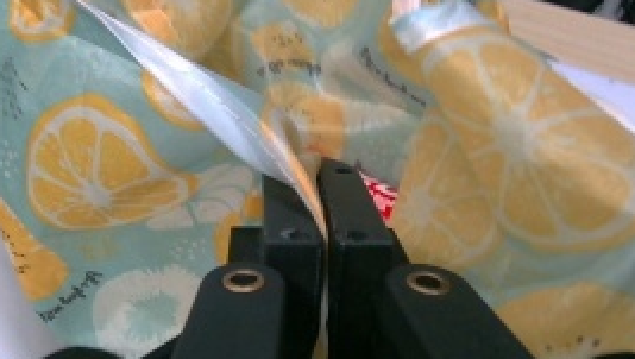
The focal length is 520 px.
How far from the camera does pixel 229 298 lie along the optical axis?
67 mm

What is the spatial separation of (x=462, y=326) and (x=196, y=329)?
3.2cm

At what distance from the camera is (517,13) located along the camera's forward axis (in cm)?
37.3

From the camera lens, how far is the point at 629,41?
341 millimetres

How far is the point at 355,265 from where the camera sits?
0.081m

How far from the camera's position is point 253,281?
0.072m

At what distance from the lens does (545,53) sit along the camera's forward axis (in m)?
0.334

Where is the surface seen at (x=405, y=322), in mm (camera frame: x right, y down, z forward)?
(11, 18, 67)

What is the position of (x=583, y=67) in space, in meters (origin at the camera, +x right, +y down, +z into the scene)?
(0.155, -0.066, 0.323)

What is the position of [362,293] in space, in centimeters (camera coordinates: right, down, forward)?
(0.7, 1.8, 8.2)

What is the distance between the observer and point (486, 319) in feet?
0.220

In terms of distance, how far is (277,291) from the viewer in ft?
0.226

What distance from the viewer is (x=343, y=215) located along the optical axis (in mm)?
90
